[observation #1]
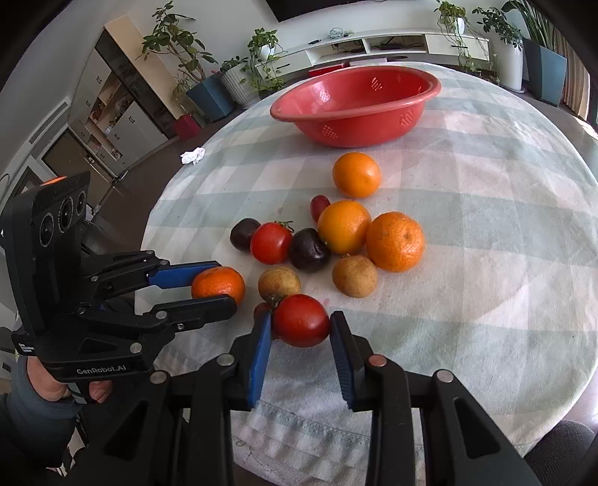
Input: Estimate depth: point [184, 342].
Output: ~173 mm
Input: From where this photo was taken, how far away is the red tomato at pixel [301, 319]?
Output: ~112 mm
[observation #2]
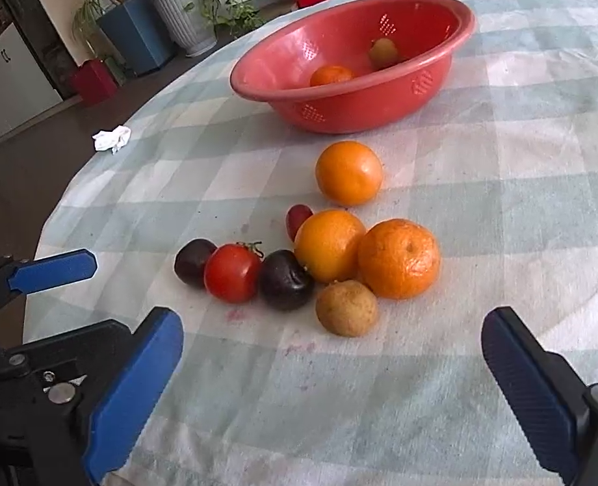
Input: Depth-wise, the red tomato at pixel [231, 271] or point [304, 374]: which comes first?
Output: point [304, 374]
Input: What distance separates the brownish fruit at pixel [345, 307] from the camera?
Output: ~170 mm
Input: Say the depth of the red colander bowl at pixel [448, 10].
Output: ~262 mm
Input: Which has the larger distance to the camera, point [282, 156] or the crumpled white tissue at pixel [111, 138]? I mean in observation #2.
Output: the crumpled white tissue at pixel [111, 138]
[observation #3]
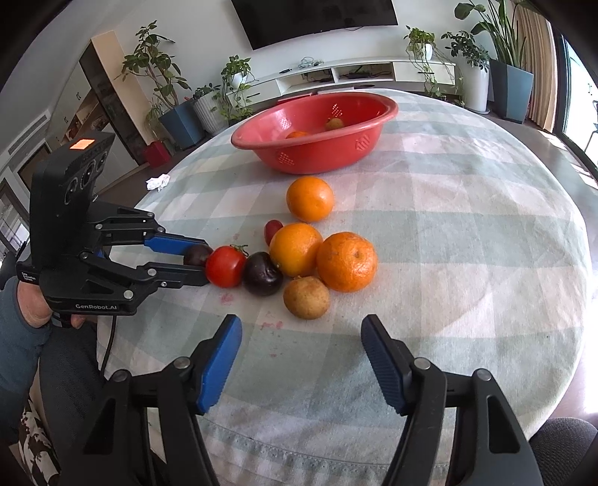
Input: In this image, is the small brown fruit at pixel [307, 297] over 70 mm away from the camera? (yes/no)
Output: yes
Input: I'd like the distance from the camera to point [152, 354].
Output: ~153 mm
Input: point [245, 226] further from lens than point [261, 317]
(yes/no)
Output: yes
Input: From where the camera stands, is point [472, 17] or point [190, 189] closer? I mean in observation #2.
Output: point [472, 17]
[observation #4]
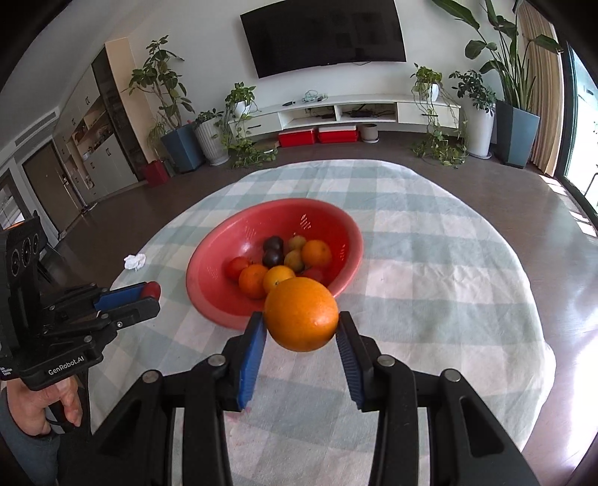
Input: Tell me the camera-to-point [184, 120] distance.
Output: ~2028 mm
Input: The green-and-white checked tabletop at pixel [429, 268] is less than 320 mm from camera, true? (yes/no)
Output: yes
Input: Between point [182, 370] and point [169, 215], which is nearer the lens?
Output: point [182, 370]
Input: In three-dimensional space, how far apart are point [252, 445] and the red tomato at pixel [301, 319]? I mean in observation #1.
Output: ~94 mm
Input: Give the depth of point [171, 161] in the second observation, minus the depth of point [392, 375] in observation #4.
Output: 298 mm
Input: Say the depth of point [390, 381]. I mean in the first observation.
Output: ~67 mm
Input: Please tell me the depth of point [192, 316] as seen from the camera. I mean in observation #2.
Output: ~230 mm
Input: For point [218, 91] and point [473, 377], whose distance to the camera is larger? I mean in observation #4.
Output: point [218, 91]
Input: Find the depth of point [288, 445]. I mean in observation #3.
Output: ~93 mm
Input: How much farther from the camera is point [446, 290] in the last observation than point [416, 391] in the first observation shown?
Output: 150 mm
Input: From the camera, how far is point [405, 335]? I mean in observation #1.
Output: ~117 mm
